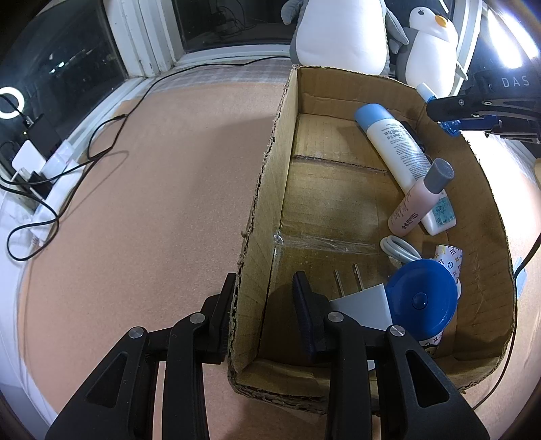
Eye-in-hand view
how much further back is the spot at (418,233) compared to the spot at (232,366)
Approx. 2.9 in.
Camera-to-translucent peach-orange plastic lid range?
No translucent peach-orange plastic lid in this image.
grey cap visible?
Yes.
